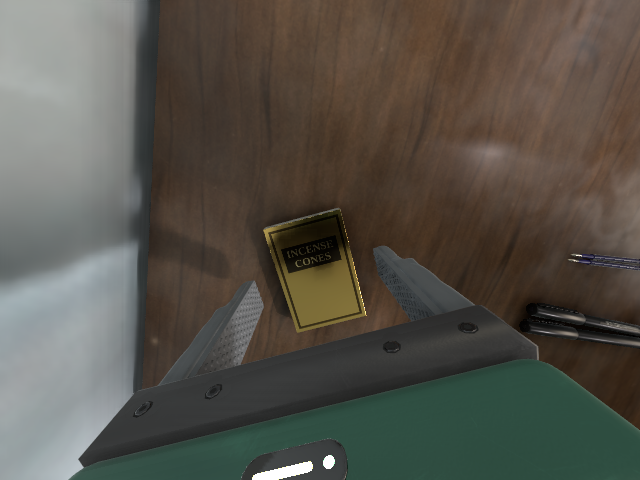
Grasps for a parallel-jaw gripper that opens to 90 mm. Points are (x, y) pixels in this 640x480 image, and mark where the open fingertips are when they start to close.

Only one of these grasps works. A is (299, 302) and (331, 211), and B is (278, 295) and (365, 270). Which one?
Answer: B

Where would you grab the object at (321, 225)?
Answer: [[271, 280], [363, 256]]

